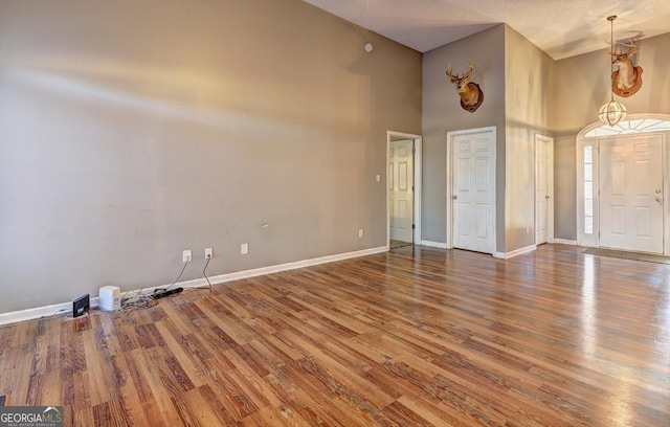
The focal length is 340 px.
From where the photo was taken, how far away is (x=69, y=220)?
3.14 meters

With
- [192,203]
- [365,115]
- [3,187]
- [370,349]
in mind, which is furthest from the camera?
[365,115]

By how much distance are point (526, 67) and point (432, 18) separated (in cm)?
193

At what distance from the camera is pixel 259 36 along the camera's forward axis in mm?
4234

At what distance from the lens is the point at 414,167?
21.3 ft

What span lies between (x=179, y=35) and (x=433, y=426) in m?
4.21

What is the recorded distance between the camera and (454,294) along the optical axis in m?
3.58

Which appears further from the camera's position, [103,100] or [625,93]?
[625,93]

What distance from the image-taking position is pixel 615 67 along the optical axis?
225 inches

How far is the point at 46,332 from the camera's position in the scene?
2.71m

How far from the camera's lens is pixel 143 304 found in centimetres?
334

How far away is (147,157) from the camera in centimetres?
352

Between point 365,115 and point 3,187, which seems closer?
point 3,187

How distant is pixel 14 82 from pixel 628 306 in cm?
589

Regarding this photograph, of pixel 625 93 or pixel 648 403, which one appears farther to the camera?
pixel 625 93

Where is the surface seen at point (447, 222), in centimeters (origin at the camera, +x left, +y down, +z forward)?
(-204, 16, 610)

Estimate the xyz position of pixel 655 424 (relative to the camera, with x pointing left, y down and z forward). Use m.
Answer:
(-1.54, 1.02, 1.62)

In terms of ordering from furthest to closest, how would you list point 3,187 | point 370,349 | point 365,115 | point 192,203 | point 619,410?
point 365,115
point 192,203
point 3,187
point 370,349
point 619,410

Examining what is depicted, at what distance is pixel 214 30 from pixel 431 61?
3998 millimetres

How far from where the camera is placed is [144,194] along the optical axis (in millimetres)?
3520

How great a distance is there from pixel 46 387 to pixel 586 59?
8409 mm

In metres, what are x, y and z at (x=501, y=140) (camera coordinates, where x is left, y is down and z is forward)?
(-2.60, -1.13, 5.25)

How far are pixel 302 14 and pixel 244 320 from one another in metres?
4.04
